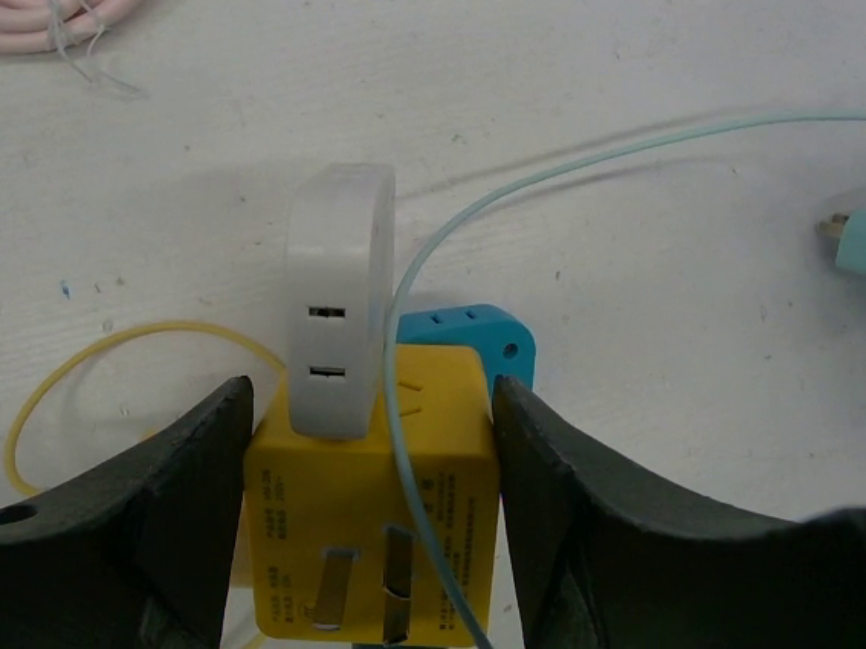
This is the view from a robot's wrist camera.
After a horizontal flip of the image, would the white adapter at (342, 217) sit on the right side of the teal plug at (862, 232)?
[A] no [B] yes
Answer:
B
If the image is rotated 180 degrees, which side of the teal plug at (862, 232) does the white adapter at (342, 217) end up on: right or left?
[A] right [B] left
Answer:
A
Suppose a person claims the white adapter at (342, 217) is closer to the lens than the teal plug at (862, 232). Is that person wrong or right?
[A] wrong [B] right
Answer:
B
